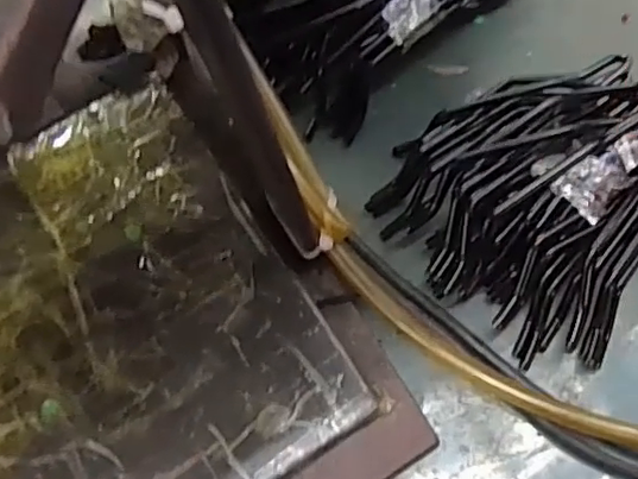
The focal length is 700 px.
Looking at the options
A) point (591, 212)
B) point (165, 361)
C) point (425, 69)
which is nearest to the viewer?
point (591, 212)

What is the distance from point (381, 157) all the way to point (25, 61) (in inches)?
16.18

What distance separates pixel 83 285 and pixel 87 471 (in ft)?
0.369

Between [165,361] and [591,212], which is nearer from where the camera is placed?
[591,212]

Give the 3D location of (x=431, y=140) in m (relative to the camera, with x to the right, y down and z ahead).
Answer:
(0.078, -0.067, 0.461)

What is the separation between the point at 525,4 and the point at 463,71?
82mm

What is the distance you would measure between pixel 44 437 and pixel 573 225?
13.20 inches

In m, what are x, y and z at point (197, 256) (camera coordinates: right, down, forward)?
(-0.074, 0.009, 0.465)

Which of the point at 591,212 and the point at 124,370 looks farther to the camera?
the point at 124,370

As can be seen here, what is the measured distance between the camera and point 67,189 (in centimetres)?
49.8

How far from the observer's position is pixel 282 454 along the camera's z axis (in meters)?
0.412

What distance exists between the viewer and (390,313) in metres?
0.454

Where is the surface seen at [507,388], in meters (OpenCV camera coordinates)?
(0.119, 0.091, 0.428)

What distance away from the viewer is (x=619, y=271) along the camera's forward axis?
400 millimetres

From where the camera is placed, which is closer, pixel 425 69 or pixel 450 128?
pixel 450 128

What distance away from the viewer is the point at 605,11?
51.8cm

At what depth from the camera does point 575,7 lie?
524 mm

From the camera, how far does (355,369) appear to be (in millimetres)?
428

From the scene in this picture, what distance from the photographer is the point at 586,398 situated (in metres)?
0.426

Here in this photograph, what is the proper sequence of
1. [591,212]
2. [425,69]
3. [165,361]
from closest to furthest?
[591,212] < [165,361] < [425,69]

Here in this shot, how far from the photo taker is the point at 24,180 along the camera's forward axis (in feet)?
1.654

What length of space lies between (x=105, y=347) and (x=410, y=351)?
0.613 feet

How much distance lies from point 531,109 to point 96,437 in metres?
0.332
